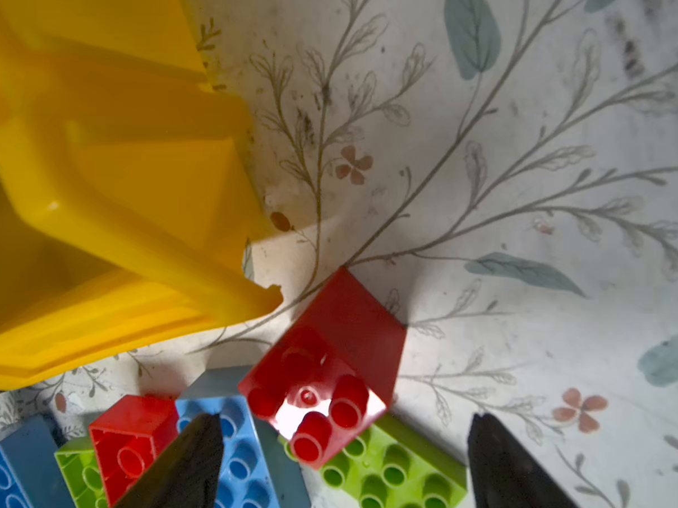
the chunky red studded plastic brick at (318, 387) measured width: 3.1cm.
the green lego at (405, 481) camera depth: 12.7cm.
the chunky red studded plastic brick at (318, 387) long side: 4.7cm.
the chunky red studded plastic brick at (318, 387) distance to camera: 9.8cm.
